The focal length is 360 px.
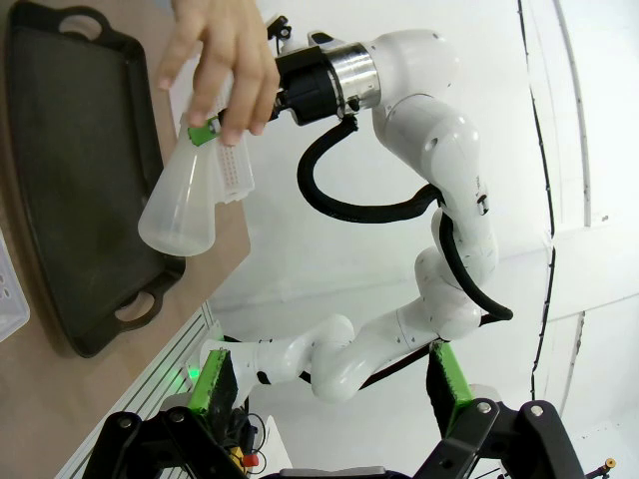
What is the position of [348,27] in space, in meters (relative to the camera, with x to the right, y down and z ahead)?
(0.121, -0.881, 1.284)

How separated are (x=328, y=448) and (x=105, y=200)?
2019 millimetres

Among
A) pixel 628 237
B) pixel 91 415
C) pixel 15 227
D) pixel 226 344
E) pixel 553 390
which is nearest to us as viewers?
pixel 15 227

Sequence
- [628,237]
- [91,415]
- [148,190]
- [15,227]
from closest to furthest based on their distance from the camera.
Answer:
[15,227] → [91,415] → [148,190] → [628,237]

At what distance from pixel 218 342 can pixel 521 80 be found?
4.883 ft

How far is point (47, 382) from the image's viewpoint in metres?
0.265

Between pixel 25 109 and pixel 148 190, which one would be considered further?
pixel 148 190

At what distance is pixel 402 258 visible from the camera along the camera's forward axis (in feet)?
5.219

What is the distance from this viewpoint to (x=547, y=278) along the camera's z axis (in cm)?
147.5

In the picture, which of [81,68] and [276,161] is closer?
[81,68]

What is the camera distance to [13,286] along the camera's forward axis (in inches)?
7.53

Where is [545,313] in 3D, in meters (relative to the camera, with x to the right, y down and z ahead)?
(1.094, 0.335, 1.490)

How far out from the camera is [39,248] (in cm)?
26.8

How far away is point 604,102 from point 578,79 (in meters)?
0.178

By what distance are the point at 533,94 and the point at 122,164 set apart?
1.505m

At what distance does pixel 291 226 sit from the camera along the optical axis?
160.2 cm

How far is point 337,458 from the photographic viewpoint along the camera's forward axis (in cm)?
196.0

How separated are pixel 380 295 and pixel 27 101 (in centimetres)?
157.6

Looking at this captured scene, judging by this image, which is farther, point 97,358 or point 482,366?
point 482,366

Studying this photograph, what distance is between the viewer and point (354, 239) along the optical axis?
159.4cm

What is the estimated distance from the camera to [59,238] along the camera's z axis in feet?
1.050

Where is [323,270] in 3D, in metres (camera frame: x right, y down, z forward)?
(0.022, 0.122, 1.669)

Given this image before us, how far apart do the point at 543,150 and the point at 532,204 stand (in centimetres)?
24.4
